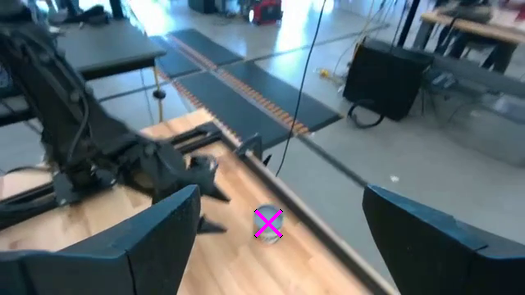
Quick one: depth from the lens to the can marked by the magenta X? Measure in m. 0.543 m
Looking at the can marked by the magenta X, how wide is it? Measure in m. 0.060 m
